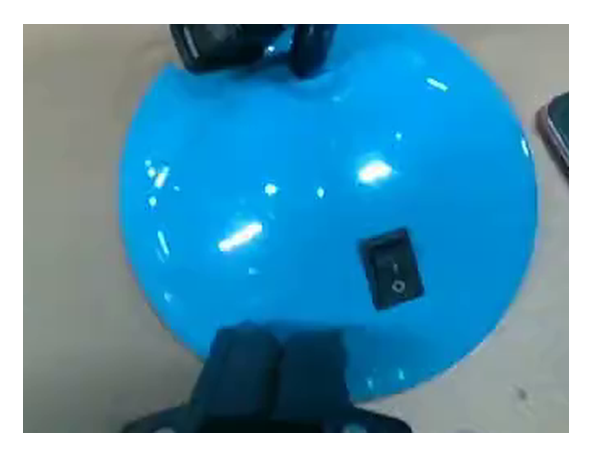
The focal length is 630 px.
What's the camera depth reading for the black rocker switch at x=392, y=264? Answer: The camera is 17.5 centimeters from the black rocker switch at x=392, y=264.
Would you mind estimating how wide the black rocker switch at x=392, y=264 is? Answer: Best guess: 1.5 centimeters.
